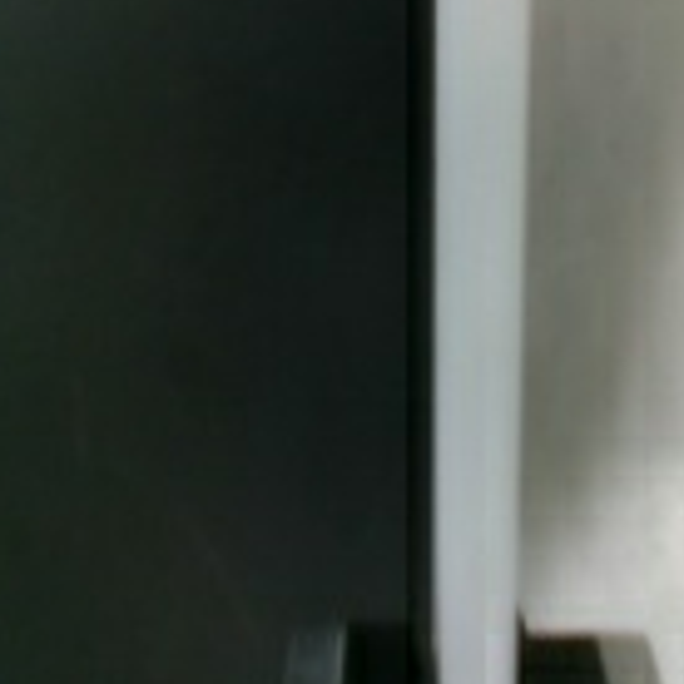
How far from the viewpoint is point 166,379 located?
119 mm

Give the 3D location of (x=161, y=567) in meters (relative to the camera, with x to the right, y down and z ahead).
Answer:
(-0.028, 0.019, 0.125)

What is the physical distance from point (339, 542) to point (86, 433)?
3.9 centimetres

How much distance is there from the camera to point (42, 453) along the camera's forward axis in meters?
0.12

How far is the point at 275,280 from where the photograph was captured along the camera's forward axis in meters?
0.11

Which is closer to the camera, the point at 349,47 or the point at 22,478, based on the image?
the point at 349,47

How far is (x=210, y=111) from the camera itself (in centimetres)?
11.0

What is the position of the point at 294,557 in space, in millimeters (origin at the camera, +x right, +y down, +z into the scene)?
(-7, 18, 121)

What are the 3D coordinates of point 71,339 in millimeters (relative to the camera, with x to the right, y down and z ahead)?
(-39, 0, 120)

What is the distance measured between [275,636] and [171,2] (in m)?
0.06

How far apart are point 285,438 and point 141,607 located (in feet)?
0.09

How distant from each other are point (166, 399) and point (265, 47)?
0.03 m

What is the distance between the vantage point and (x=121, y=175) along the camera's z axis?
0.11 meters

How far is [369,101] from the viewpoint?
10.6 cm

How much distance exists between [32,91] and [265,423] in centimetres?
4.2

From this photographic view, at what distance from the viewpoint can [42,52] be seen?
4.42 inches

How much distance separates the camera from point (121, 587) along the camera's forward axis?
4.99 inches

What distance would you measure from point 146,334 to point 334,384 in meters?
0.03

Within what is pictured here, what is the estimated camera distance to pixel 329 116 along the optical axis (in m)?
0.11
